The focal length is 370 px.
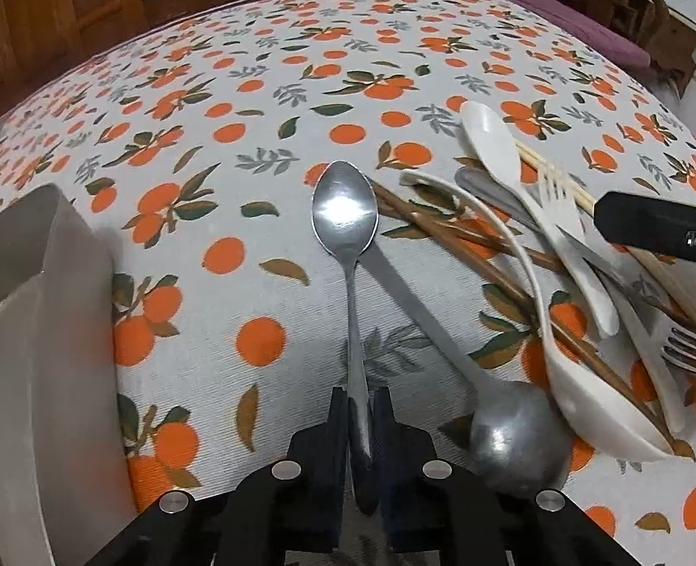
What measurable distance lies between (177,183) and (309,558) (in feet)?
0.67

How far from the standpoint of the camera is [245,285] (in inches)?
6.20

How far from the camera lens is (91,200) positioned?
0.20 metres

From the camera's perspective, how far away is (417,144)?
204 millimetres

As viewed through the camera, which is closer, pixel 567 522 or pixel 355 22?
pixel 567 522

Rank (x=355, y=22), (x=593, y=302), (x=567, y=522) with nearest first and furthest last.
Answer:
(x=567, y=522) → (x=593, y=302) → (x=355, y=22)

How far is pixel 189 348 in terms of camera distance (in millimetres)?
143

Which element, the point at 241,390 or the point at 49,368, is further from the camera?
the point at 241,390

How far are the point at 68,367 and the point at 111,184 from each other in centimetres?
15.5

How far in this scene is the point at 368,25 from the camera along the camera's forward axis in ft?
1.07

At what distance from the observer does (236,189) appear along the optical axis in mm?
191

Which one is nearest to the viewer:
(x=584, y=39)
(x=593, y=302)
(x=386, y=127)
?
(x=593, y=302)

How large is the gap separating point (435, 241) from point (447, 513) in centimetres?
12.4

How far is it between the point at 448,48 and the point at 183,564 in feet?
1.27

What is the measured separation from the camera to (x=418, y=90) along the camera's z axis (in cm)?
24.0

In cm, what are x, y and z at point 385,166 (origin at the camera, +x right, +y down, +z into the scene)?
(2.0, -6.4, 19.4)

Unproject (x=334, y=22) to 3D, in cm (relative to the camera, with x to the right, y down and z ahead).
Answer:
(-1.8, -29.3, 33.6)

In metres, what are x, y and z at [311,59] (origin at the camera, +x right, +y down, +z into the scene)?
(-0.034, -0.197, 0.278)

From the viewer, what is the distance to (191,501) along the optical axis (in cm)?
6.5

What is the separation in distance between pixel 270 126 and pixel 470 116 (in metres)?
0.13

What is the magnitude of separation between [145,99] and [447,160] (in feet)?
0.91

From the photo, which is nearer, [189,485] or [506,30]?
[189,485]

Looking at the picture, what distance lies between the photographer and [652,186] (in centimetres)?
19.0
